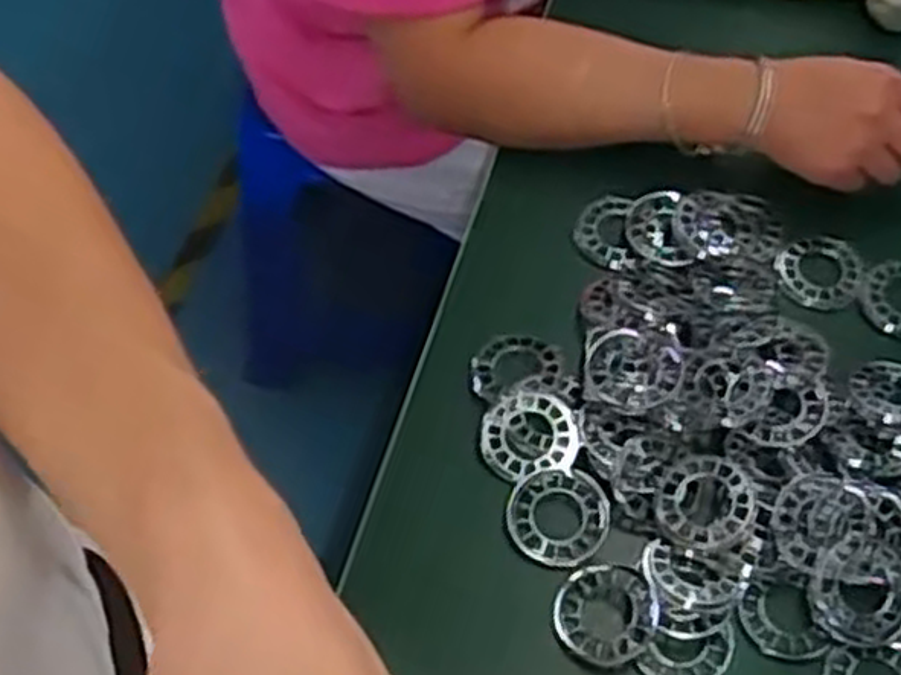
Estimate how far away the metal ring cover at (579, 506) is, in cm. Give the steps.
Endpoints: (504, 518), (610, 518)
Actual size ~ 6.3 cm
Size in pixels = 610 - 504 = 106 px
Focal length ~ 1090 px
Depth = focal length * actual size / size in pixels = 1090 * 6.3 / 106 = 64.8 cm
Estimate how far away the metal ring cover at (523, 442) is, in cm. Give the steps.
Endpoints: (478, 443), (581, 443)
Actual size ~ 6.3 cm
Size in pixels = 581 - 478 = 103 px
Depth = focal length * actual size / size in pixels = 1090 * 6.3 / 103 = 66.7 cm
